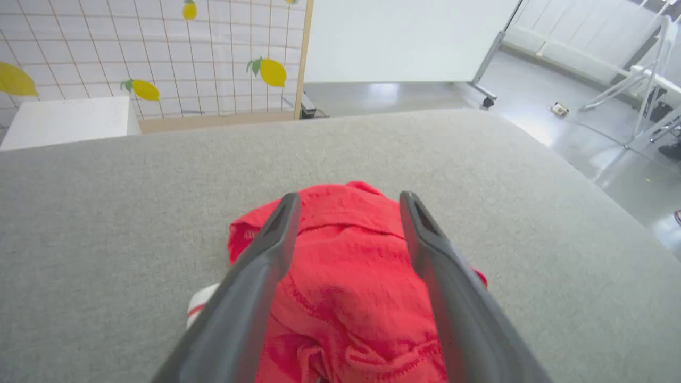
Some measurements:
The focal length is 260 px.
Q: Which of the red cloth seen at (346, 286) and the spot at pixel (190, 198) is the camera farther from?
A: The spot at pixel (190, 198)
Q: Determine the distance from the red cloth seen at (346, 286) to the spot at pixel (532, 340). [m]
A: 0.19 m
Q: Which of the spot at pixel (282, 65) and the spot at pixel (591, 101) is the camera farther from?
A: The spot at pixel (591, 101)
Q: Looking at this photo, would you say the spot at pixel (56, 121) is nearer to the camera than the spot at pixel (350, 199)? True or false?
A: False
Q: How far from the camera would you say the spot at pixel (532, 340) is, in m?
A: 0.21 m
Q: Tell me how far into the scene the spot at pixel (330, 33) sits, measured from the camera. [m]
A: 0.97 m
